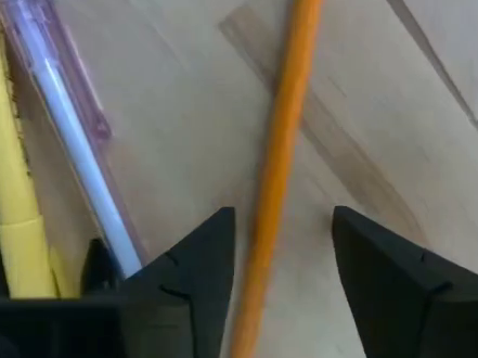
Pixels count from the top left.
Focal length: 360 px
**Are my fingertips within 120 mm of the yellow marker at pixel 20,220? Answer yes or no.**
Yes

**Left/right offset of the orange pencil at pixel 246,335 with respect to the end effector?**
15 mm left

